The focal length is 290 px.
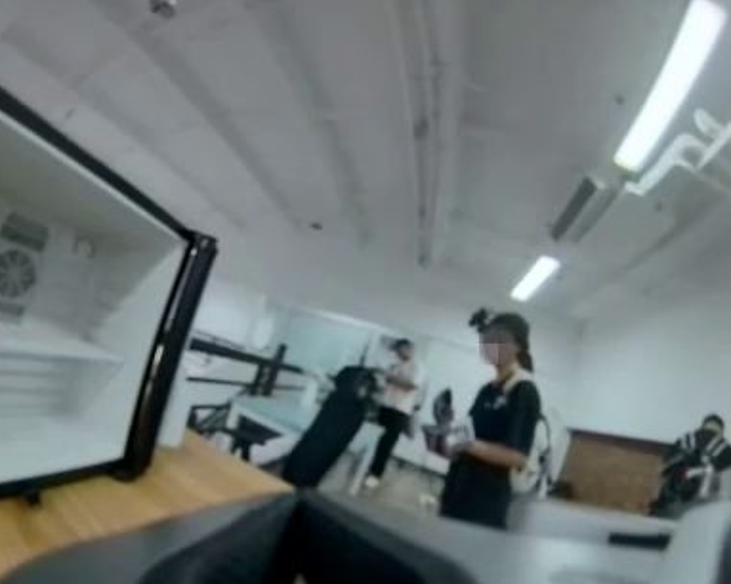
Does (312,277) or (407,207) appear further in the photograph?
(312,277)

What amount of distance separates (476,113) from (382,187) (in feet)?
4.411

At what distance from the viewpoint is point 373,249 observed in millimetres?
4634

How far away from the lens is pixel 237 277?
4574mm

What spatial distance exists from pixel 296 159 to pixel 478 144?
1706 millimetres

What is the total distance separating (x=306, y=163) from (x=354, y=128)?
0.691 metres

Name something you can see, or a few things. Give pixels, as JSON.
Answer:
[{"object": "fridge", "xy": [25, 319]}]

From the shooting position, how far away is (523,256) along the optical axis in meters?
3.488

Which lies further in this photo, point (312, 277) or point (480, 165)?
point (312, 277)

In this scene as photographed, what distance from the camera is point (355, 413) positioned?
3.148ft

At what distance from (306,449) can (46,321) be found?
1.037m

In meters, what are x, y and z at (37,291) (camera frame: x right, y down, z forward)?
(-0.553, -0.033, 0.300)

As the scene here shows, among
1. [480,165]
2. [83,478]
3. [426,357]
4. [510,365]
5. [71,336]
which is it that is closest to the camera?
[83,478]

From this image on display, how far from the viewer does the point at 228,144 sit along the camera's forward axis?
8.576 ft

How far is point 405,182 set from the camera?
9.892ft

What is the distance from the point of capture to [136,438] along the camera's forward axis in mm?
346

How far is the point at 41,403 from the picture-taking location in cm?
29.4

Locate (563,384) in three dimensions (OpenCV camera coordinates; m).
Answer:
(2.843, 1.162, 3.688)
